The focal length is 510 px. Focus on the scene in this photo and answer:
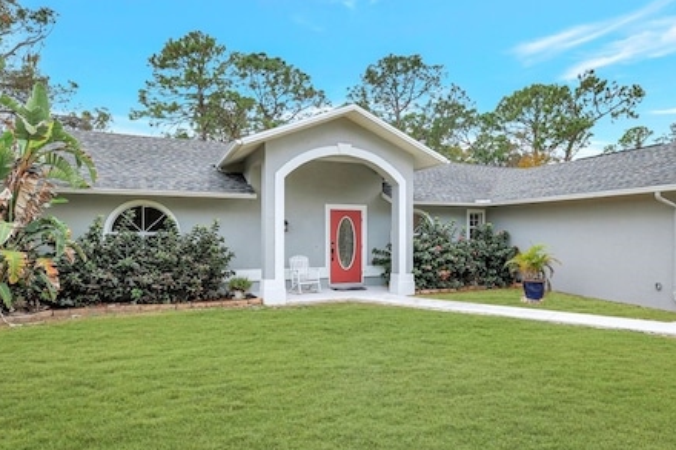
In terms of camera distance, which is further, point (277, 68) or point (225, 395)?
point (277, 68)

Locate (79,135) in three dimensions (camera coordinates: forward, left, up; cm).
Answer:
(1556, 726, 251)

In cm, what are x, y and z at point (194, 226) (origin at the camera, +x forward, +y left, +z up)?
(1306, 347, -5)

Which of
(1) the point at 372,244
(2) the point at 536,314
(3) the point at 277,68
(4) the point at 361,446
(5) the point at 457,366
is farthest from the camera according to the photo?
(3) the point at 277,68

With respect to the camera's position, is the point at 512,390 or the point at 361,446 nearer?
the point at 361,446

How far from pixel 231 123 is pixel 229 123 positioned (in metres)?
0.08

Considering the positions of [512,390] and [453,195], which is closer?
[512,390]

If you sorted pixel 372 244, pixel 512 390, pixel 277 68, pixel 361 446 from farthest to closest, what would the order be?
pixel 277 68 > pixel 372 244 > pixel 512 390 > pixel 361 446

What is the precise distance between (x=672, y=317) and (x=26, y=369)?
11.1 m

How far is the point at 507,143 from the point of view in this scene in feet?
110

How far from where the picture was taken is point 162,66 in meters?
28.8

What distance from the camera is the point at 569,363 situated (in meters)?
6.27

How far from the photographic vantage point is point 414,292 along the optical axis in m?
13.5

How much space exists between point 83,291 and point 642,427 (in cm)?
1052

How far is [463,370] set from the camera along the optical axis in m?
6.11

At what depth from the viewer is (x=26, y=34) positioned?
22.4 m

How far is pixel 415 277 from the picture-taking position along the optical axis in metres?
13.8

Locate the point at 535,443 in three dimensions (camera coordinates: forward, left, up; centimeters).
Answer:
(396, -161, -178)

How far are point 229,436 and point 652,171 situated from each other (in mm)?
12074

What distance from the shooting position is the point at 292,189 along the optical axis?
14.9 metres

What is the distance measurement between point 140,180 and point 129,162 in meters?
1.49

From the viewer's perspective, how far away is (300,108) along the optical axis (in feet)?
103

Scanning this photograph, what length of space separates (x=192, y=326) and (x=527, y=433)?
660 centimetres
